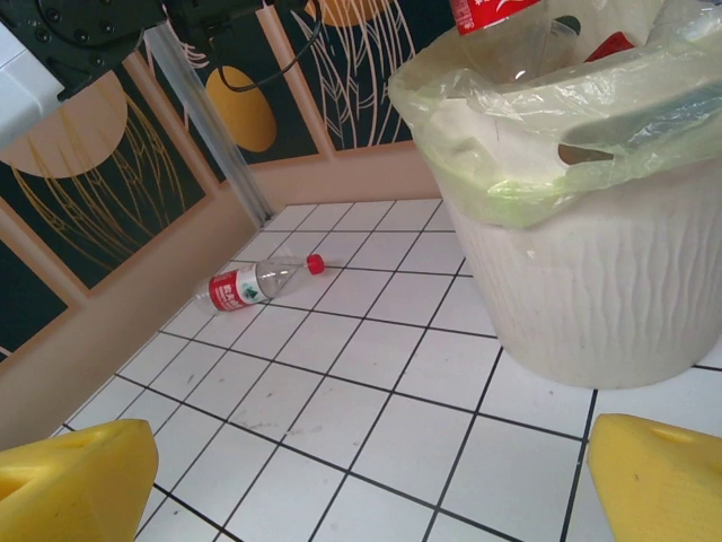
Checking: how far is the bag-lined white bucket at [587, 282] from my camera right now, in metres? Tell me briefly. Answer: Roughly 0.327 meters from the viewpoint.
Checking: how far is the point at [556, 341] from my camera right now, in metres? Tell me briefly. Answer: Roughly 0.390 meters from the viewpoint.
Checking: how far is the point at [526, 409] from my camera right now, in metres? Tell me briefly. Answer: Roughly 0.427 meters from the viewpoint.
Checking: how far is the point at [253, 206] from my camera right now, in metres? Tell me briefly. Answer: Roughly 1.047 meters from the viewpoint.
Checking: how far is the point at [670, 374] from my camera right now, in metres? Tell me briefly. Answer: Roughly 0.392 meters from the viewpoint.
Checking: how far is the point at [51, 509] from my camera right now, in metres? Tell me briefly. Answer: Roughly 0.064 meters from the viewpoint.
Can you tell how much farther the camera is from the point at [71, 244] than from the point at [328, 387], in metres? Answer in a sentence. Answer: My estimate is 0.211 meters.
